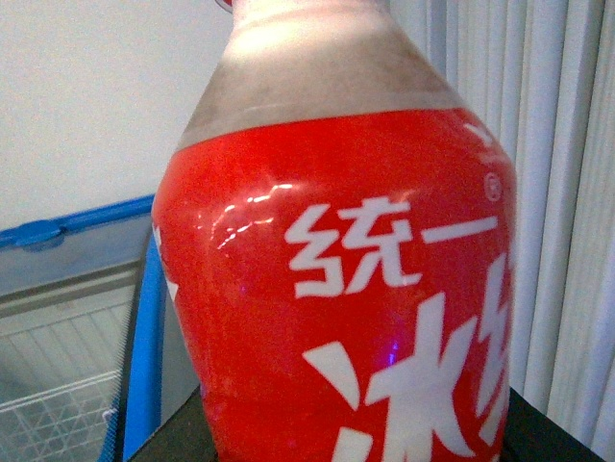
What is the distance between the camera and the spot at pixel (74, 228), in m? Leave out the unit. 0.772
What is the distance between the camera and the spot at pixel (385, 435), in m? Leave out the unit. 0.062
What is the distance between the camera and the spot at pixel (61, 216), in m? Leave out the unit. 0.780
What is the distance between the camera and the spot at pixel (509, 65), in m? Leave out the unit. 0.368
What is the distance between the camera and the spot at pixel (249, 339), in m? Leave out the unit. 0.064
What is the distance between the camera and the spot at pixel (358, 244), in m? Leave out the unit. 0.059
